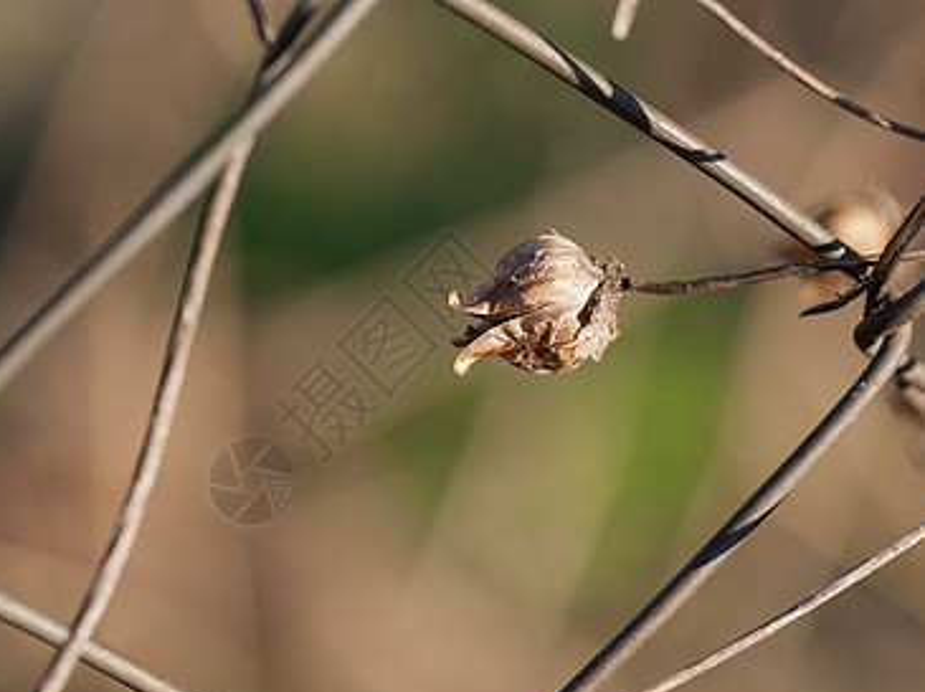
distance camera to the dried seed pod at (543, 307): 126 mm
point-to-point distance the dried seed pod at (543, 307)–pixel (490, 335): 4 mm
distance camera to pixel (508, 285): 126 mm
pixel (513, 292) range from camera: 126 mm
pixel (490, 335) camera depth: 126 mm
